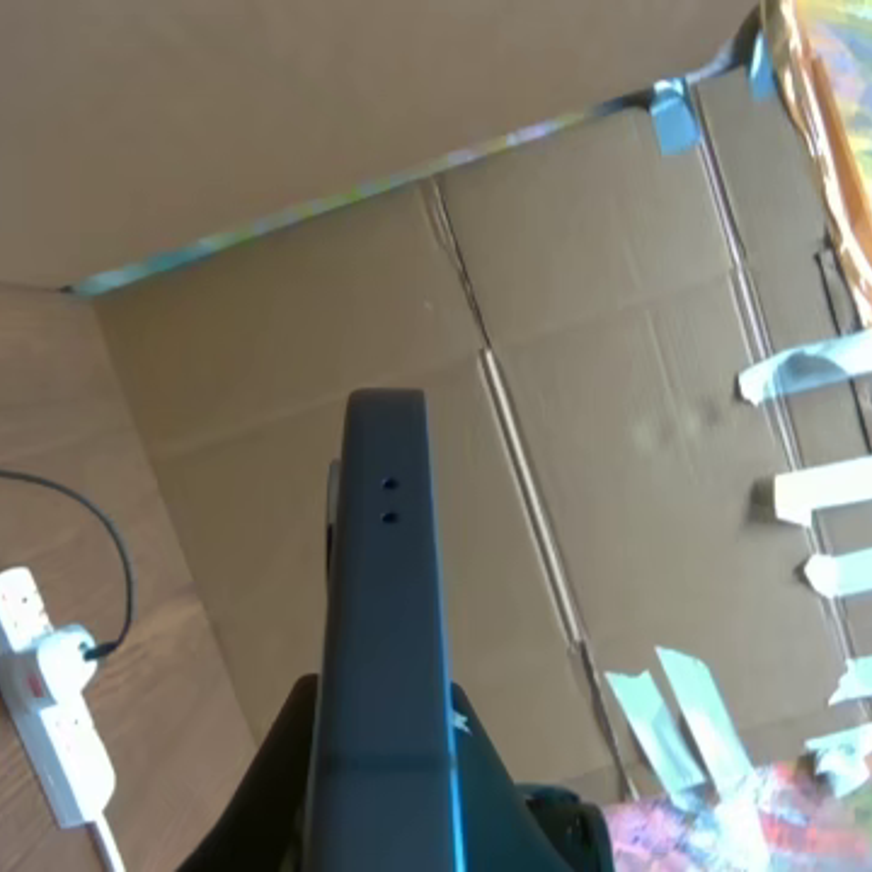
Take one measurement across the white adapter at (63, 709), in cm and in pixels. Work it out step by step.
Actual span ≈ 20.9 cm
Edges: (5, 570), (105, 807)
Apparent span = √((105 − 5)² + (807 − 570)²) = 257 px
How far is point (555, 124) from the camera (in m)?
0.909
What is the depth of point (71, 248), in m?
0.752
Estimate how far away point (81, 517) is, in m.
0.793
